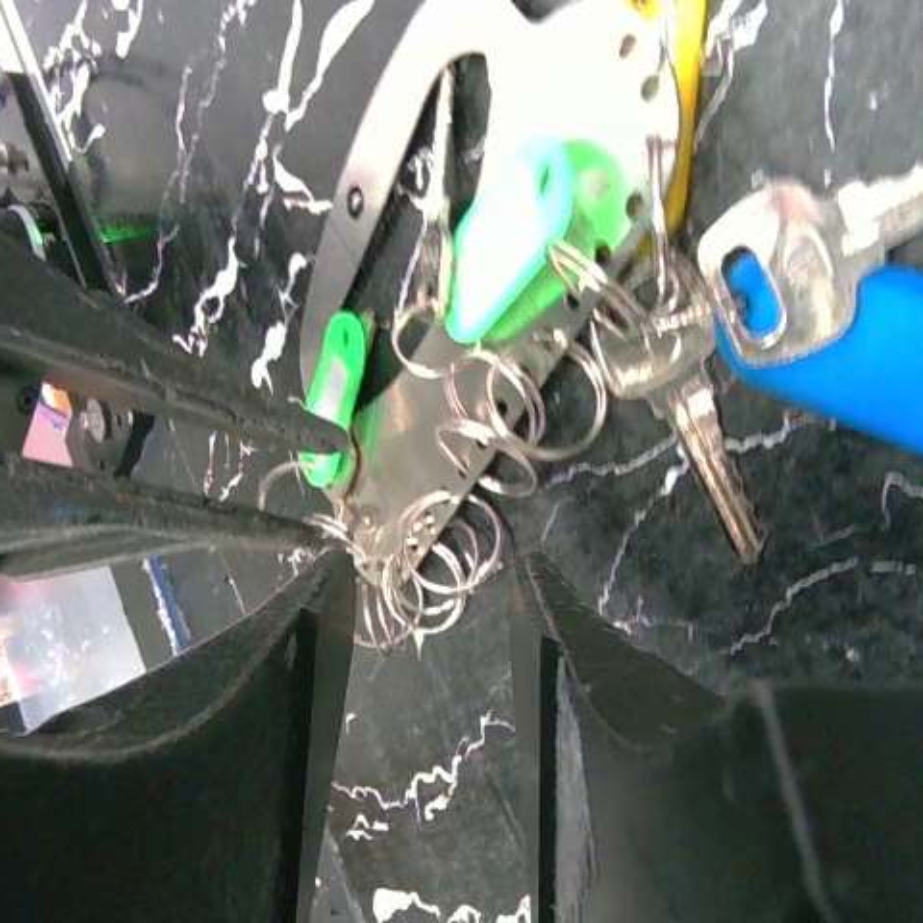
**From the camera's view, would pushing the green-tagged key at [556, 200] on its right side make it slide toward the plain silver key at [823, 239]?**
No.

**Seen by the camera, which item is not farther left, the green-tagged key at [556, 200] or the plain silver key at [823, 239]?**
The plain silver key.

